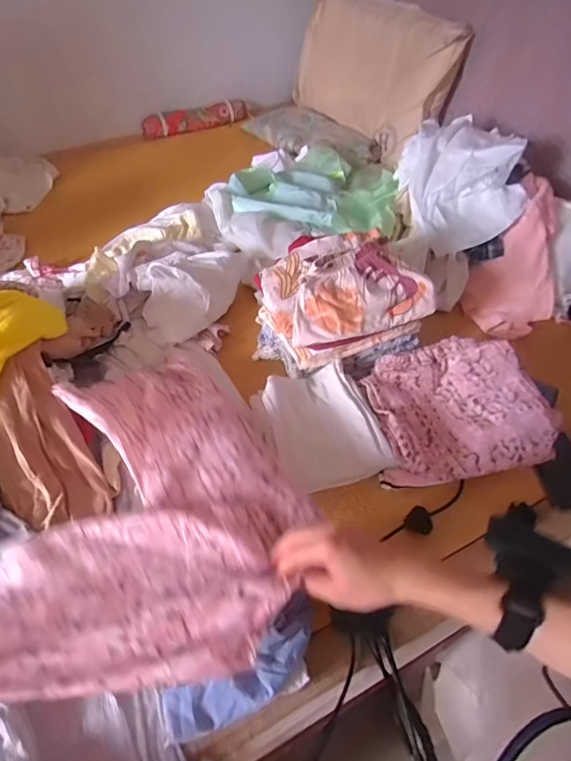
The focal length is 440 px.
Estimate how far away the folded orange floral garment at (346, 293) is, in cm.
80.2
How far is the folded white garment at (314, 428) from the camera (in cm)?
72.2
